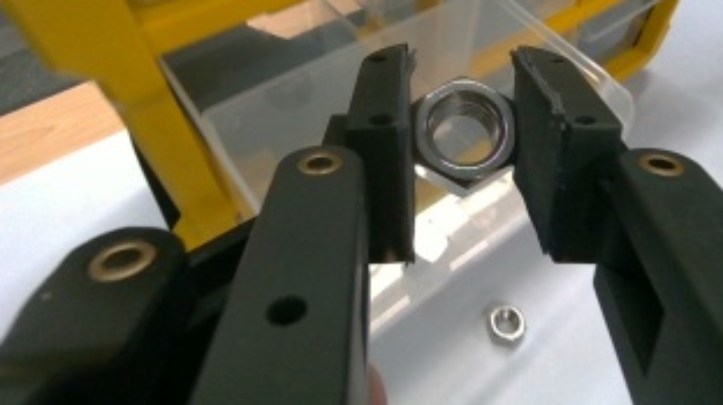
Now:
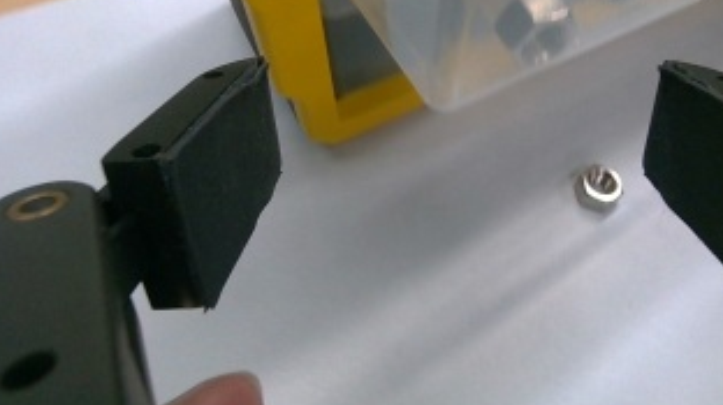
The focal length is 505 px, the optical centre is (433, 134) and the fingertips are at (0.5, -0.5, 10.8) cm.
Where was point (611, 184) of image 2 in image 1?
[516, 322]
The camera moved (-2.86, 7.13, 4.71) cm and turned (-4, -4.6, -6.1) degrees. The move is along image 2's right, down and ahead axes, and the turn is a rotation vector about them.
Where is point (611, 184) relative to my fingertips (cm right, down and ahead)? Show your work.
Same point in image 1: (516, 322)
Lens distortion: small
Corrected for the turn = (516, 322) rotated by (4, 4.6, 6.1) degrees = (537, 295)
Shift in y = 295 − 184 = 111 px
Pixels from centre = 295 − 134 = 161 px
Depth = (focal length × move down − pixels from centre × move ahead) / shift = (505 × 7.13 − 161 × 4.71) / 111 = (3600.65 − 758.31) / 111 = 2842.34 / 111 = 25.6 cm
Right of the camera = (x − centre x) × depth / focal length = (611 − 433) × 25.6 / 505 = 9.0 cm
Down from the camera = (y − centre y) × depth / focal length = (184 − 134) × 25.6 / 505 = 2.5 cm
From the fingertips = (right, down, depth) − fingertips = (9.0, 2.5, 25.6) − (0.5, -0.5, 10.8) = (8.5, 3.0, 14.8) cm
Between the fingers? no
